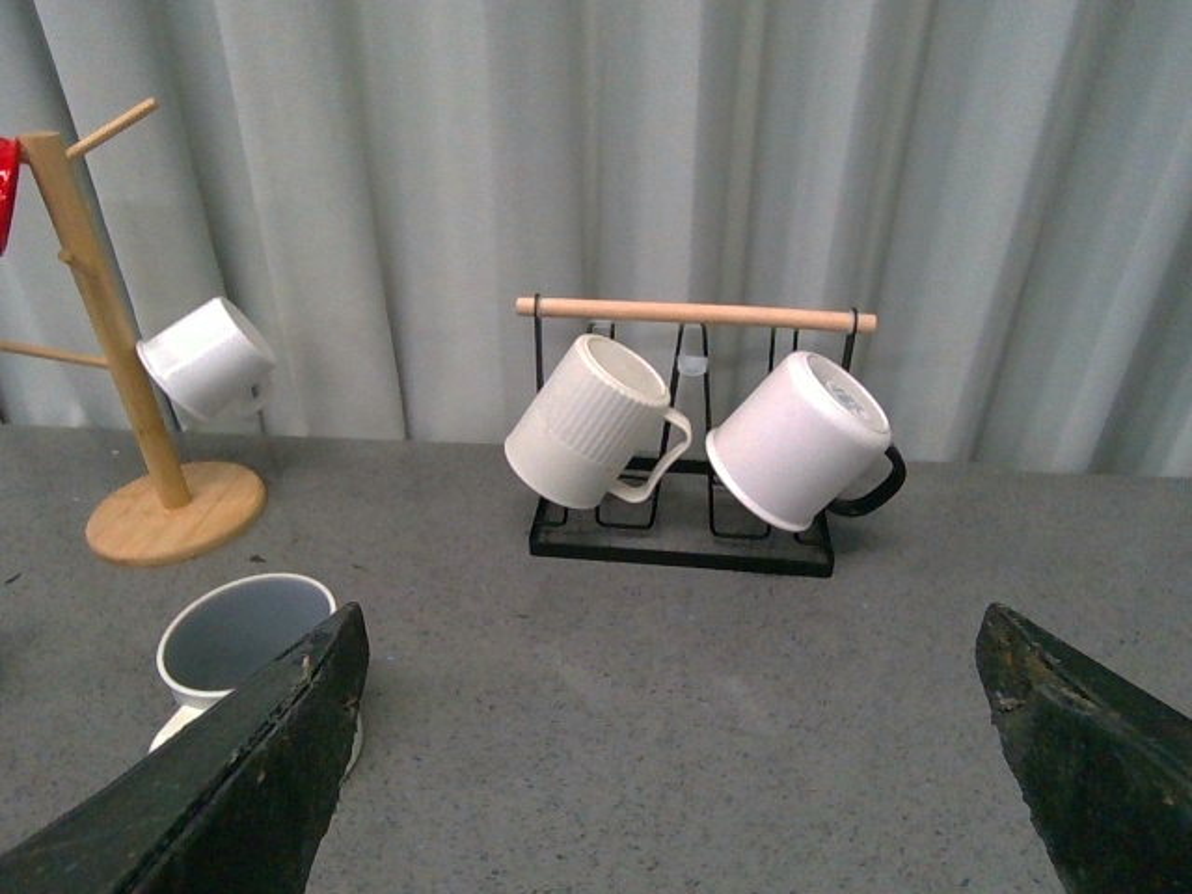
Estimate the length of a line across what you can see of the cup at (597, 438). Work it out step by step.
True size ≈ 11.4 cm
Edges: (551, 500), (651, 368)
Apparent size = √((651 - 551)² + (500 - 368)²) = 166 px
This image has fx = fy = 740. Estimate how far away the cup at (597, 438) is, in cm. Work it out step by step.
Depth = focal length × true size / apparent size = 740 × 11.4 / 166 = 50.8 cm
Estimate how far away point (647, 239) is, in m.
0.608
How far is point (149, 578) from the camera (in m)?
0.539
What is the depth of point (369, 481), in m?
0.651
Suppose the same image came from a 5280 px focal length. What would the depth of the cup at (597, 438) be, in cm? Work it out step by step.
Depth = focal length × true size / apparent size = 5280 × 11.4 / 166 = 362.6 cm
